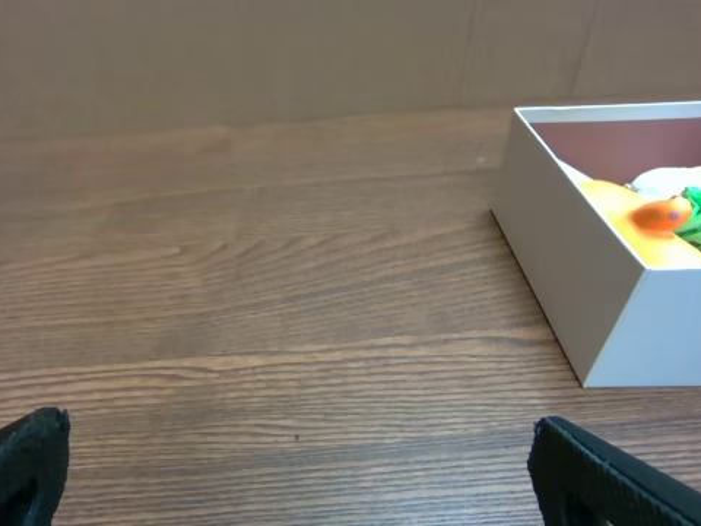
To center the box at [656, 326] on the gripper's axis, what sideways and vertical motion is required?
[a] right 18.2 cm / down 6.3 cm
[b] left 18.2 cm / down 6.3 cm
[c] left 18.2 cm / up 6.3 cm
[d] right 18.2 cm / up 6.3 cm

a

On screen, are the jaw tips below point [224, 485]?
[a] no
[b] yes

a

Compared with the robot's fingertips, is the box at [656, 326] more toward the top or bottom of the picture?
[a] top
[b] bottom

a

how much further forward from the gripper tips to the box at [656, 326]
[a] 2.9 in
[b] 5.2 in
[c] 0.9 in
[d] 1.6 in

b

